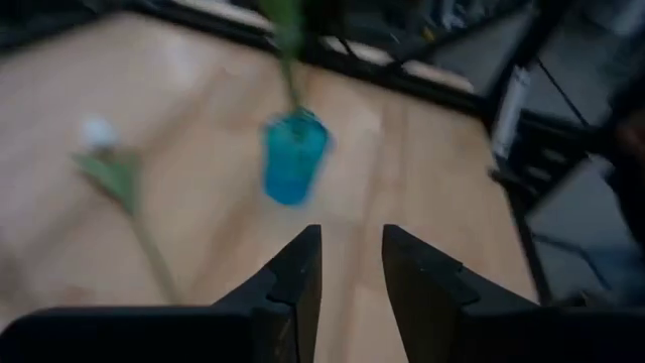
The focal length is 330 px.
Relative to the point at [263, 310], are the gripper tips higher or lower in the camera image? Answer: The gripper tips are higher in the camera image.
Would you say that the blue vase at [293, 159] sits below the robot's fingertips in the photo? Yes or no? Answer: No.
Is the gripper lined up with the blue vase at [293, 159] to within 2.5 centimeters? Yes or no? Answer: no
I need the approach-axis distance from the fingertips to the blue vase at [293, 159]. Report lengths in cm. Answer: Measured along the approach axis, the fingertips are short of the blue vase at [293, 159] by 20.8 centimeters.
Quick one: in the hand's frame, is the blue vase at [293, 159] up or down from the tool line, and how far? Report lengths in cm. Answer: In the end effector's frame, the vertical correction needed to align with the blue vase at [293, 159] is 3.0 centimeters down.
